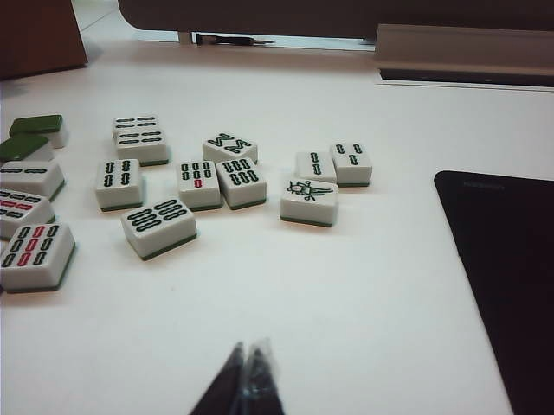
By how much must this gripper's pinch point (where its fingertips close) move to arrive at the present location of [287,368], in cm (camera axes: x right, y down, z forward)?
(1.1, 5.0, 12.1)

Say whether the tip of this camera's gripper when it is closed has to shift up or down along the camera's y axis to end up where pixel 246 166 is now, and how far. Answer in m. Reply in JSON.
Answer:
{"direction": "up", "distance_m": 0.074}

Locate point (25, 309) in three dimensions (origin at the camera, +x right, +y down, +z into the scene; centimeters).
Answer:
(-15.8, 6.1, 24.1)

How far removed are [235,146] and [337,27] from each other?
40.1 centimetres

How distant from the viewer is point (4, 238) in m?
0.282

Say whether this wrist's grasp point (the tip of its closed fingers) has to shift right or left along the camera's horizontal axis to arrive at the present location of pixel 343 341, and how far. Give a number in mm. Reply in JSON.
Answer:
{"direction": "right", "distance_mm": 44}

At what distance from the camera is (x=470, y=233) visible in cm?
30.9

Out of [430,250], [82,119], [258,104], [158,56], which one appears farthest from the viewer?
[158,56]

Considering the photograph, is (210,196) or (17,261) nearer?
(17,261)

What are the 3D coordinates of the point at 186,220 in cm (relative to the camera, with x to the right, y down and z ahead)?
(-7.0, 0.8, 28.2)

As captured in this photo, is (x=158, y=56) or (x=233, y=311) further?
(x=158, y=56)

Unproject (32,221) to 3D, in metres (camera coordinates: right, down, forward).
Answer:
(-0.180, 0.009, 0.282)

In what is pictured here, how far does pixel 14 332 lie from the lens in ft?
0.747

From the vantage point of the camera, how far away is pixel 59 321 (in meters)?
0.235

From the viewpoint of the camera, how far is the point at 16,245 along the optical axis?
252mm

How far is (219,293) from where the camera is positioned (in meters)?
0.255

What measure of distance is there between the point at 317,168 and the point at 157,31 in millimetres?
558

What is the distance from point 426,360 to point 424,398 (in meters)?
0.022

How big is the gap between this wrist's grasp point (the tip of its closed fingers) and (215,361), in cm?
13.5

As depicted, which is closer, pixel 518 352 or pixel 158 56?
pixel 518 352

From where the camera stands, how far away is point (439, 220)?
0.323 meters

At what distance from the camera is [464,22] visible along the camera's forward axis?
0.639m

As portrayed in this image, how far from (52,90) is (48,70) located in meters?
0.069

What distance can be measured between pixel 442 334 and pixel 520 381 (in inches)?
1.76

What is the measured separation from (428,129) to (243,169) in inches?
9.55

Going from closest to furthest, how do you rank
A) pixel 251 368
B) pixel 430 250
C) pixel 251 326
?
pixel 251 368 → pixel 251 326 → pixel 430 250

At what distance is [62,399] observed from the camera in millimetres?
198
